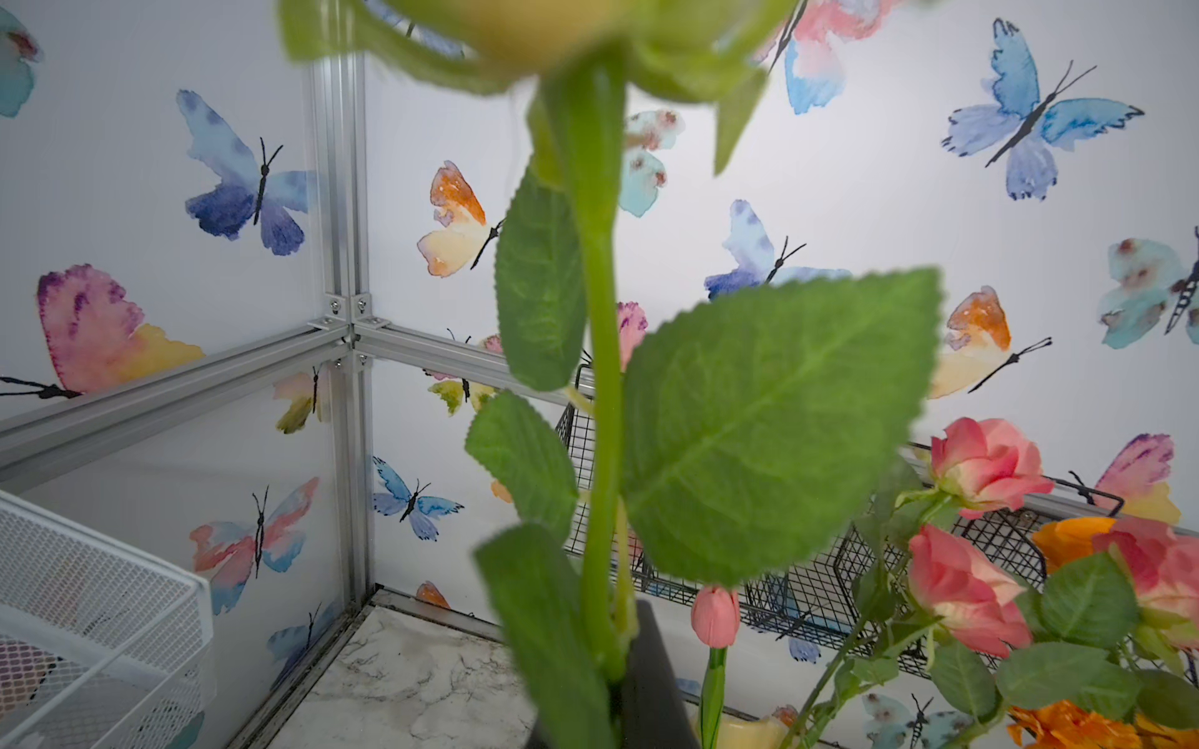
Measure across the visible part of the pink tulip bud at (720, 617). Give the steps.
Actual span ≈ 3.5 cm
Edges: (691, 612), (739, 621)
Apparent span = √((739 - 691)² + (621 - 612)²) = 49 px
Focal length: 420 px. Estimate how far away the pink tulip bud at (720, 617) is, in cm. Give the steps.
Distance = focal length × actual span / apparent span = 420 × 3.5 / 49 = 30.0 cm
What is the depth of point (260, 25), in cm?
36.8
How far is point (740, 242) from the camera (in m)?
0.422
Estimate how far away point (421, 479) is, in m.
0.576
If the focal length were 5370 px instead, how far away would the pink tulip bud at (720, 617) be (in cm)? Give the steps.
Distance = focal length × actual span / apparent span = 5370 × 3.5 / 49 = 383.6 cm
